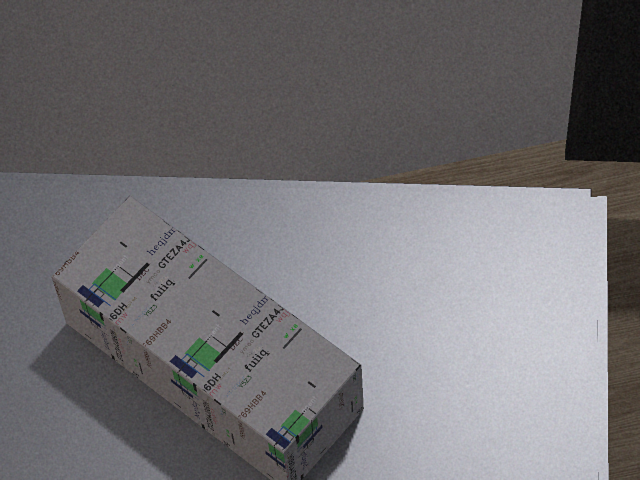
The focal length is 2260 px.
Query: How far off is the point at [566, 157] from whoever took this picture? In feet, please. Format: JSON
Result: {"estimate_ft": 6.2}
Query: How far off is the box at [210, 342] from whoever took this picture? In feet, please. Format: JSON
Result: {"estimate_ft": 4.8}
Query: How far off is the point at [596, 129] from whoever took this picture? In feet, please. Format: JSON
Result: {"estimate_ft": 6.1}
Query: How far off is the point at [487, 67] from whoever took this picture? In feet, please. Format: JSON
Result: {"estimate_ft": 10.1}
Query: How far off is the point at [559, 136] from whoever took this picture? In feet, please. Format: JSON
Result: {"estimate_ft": 9.9}
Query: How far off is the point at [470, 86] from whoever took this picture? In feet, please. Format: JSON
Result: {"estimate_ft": 10.1}
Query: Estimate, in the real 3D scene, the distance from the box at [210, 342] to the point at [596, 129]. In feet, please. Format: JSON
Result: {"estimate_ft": 1.6}
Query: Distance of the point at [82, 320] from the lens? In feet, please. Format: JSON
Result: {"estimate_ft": 5.0}
